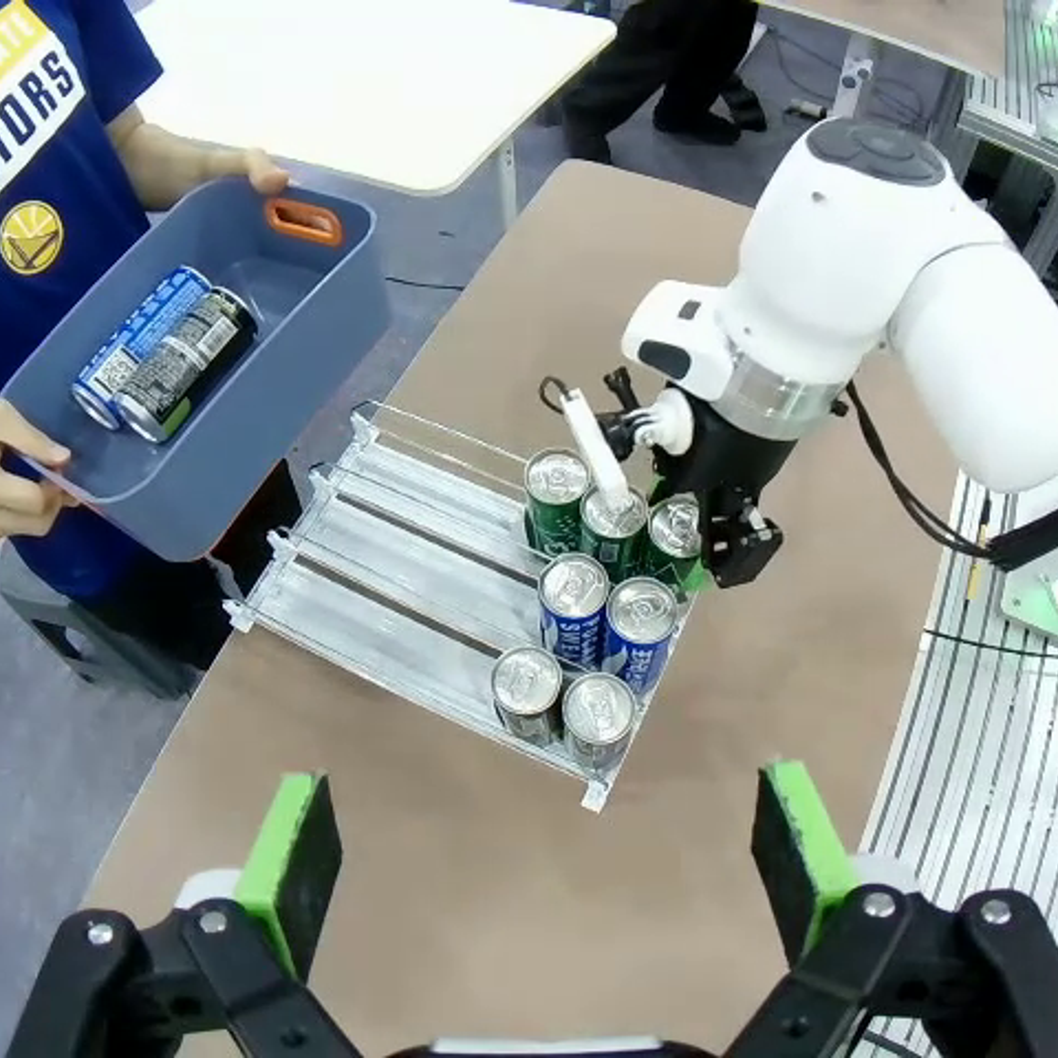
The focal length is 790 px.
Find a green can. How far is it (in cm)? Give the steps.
Location: (616, 541)
Edge pixels: (580, 534), (644, 538)
Size in the image = sqrt((644 - 580)**2 + (538 - 534)**2) = 64 px
Physical size ~ 4.9 cm
Depth = focal length * physical size / size in the image = 790 * 4.9 / 64 = 60.5 cm
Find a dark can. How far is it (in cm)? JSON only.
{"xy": [214, 336], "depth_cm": 53.4}
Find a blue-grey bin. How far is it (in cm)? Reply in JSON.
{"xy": [296, 254], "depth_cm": 61.8}
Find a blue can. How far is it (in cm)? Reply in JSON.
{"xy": [184, 287], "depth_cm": 54.3}
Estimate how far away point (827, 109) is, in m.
2.555
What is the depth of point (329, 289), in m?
0.517
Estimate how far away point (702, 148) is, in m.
2.411
